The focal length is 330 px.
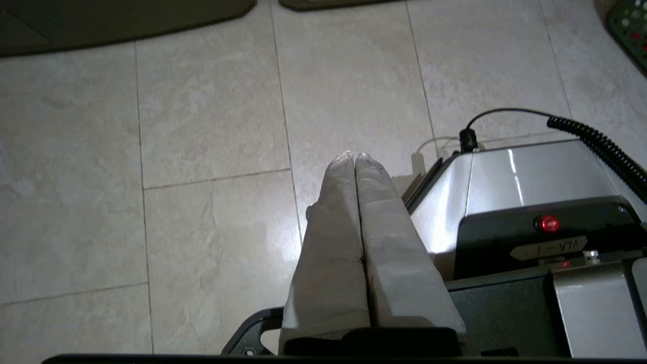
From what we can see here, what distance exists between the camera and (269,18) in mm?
771

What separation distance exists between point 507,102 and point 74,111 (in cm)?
99.6

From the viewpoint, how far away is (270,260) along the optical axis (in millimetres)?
702

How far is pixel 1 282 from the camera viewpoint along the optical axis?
2.253 ft

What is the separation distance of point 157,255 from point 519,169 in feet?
2.31

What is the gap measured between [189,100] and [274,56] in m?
0.22

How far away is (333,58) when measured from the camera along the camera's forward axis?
765 millimetres

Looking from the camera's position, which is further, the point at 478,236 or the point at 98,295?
the point at 98,295

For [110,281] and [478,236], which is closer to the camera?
[478,236]

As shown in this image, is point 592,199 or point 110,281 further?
point 110,281

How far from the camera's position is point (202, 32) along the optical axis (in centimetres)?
76.7

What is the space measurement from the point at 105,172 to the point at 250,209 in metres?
0.34

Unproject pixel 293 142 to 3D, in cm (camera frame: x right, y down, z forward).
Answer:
(-7.0, -9.1, 73.9)

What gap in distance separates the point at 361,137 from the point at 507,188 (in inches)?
13.28

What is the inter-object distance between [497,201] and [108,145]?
0.79 meters

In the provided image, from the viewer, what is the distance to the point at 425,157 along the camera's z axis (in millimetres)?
738

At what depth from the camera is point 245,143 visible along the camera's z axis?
736 mm

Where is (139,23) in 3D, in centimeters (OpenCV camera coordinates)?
(-40.0, -34.3, 70.3)

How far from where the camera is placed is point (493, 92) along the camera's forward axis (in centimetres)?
76.6

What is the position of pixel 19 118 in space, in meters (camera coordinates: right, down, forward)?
(-0.692, -0.145, 0.741)

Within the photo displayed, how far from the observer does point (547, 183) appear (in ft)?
1.60
